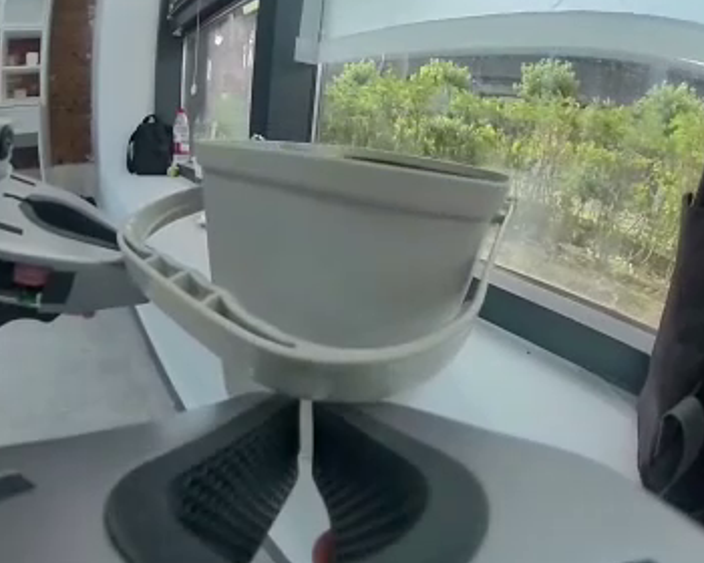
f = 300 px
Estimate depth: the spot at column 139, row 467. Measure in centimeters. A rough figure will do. 6 cm
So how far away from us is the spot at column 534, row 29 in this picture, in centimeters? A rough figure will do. 29 cm
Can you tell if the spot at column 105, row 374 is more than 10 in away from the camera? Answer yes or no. yes
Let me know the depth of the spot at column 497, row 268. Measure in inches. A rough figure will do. 17 in
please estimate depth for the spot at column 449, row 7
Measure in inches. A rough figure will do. 13 in
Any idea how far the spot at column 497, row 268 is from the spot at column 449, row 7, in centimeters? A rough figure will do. 40 cm
